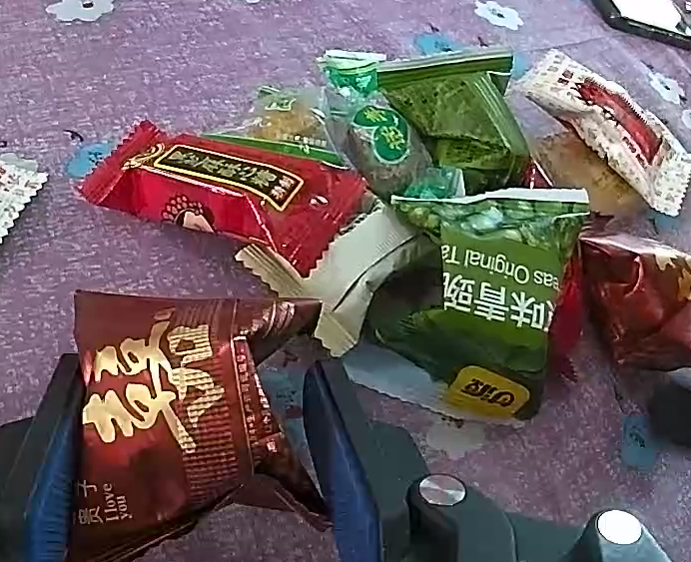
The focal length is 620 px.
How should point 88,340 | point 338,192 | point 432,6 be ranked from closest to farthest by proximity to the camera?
point 88,340, point 338,192, point 432,6

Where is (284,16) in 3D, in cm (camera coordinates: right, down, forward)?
(-2.1, -10.4, 22.7)

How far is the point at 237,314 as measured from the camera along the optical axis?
0.108m

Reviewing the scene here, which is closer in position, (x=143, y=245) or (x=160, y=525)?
(x=160, y=525)

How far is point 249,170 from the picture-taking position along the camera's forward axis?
14.5 cm

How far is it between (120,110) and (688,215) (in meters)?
0.220

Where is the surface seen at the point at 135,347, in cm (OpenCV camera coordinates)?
(-3.6, 1.2, 10.1)

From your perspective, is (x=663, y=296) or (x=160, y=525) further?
(x=663, y=296)

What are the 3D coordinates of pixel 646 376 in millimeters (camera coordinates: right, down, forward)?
(94, 31, 172)

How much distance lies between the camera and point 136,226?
0.516ft

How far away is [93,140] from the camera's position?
0.556ft

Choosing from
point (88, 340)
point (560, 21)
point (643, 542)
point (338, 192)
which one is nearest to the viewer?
point (643, 542)

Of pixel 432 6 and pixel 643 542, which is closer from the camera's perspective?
pixel 643 542

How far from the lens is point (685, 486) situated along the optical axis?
0.154 m

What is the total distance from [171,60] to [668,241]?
0.195 meters

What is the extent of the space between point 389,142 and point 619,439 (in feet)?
0.354

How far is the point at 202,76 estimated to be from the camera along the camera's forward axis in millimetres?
196

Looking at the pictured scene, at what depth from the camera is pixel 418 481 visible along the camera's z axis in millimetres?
88

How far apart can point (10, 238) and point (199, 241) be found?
51 millimetres

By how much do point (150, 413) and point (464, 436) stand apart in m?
0.084

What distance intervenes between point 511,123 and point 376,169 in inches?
1.81

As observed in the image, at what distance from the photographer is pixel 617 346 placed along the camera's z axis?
165mm

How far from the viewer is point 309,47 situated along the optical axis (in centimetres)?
21.9
